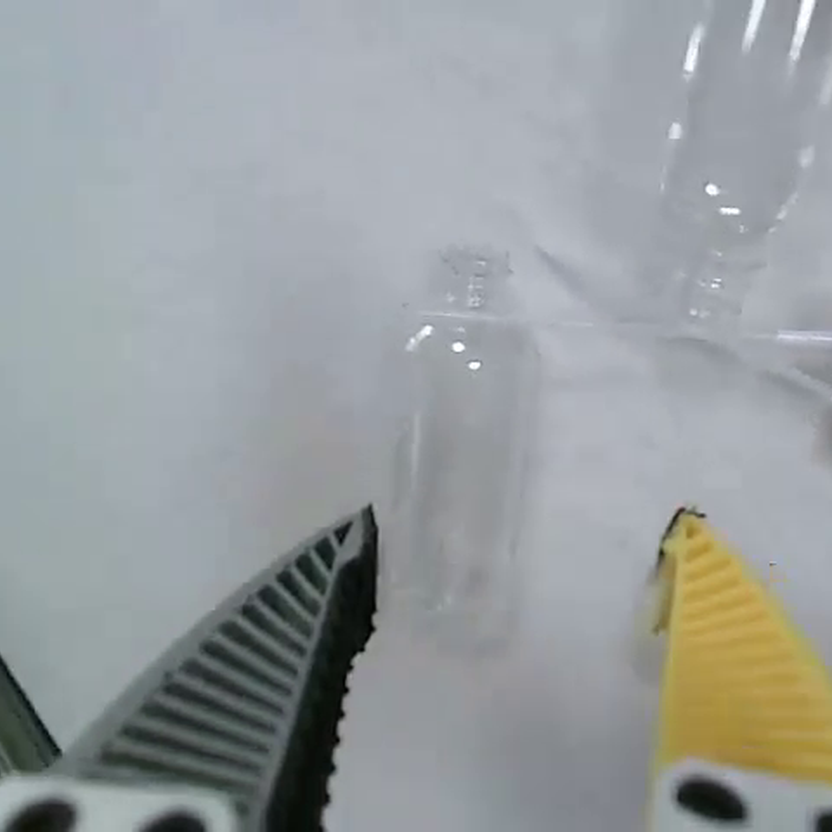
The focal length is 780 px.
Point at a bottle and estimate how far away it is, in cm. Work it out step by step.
Position in the image: (468, 356)
Opposite edges: (447, 643), (480, 249)
Apparent span = sqrt((480 - 447)^2 + (643 - 249)^2) = 395 px
Physical span ≈ 13.5 cm
Distance = focal length * physical span / apparent span = 780 * 13.5 / 395 = 26.7 cm
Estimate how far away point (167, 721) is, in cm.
8.6
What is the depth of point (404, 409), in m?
0.26
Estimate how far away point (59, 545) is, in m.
0.38
